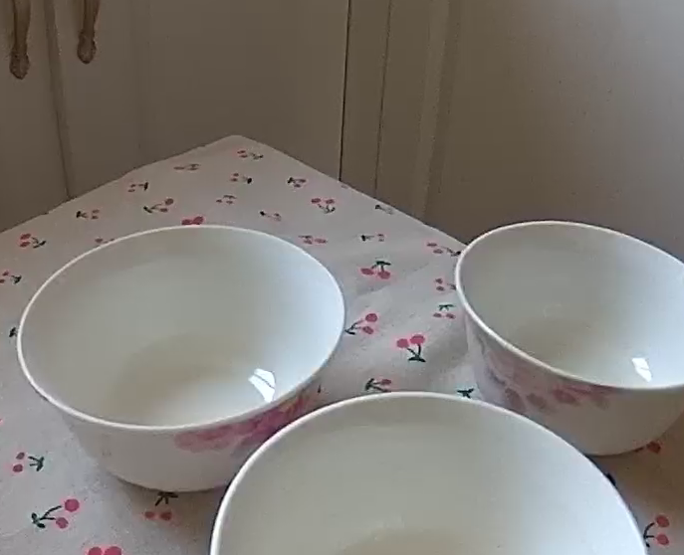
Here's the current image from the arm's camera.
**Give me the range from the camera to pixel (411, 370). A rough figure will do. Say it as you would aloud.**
two hundred ninety-five millimetres

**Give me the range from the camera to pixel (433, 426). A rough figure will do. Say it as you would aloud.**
two hundred ten millimetres

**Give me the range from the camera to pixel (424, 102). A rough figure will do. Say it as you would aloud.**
eight hundred forty-eight millimetres

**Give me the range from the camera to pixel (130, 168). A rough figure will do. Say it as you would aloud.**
seven hundred twenty-six millimetres

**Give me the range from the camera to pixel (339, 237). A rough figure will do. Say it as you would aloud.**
three hundred ninety-one millimetres

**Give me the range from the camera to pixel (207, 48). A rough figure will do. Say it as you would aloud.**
seven hundred thirty-two millimetres

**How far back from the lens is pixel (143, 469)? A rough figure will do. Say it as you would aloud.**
two hundred twenty-two millimetres

